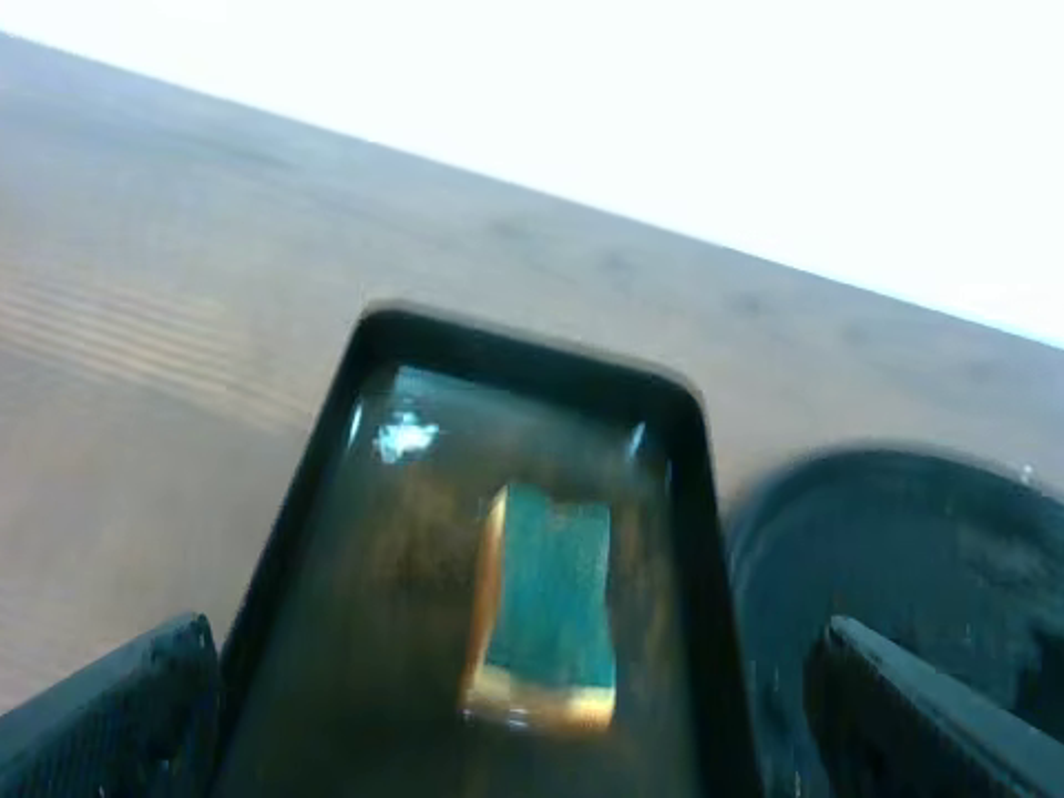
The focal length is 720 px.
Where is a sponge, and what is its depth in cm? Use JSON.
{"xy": [541, 666], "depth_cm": 26.5}
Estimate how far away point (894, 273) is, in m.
0.631
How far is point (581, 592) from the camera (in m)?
0.292
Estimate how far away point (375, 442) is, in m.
0.357
